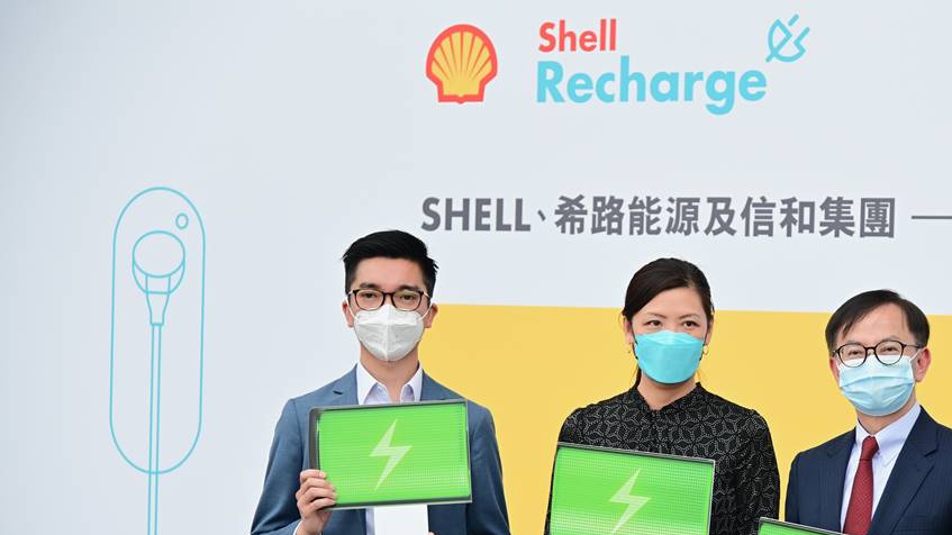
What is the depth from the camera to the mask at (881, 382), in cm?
578.0
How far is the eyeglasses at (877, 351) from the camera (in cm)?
581.0
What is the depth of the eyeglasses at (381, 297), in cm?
601.0
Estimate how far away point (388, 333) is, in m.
5.938
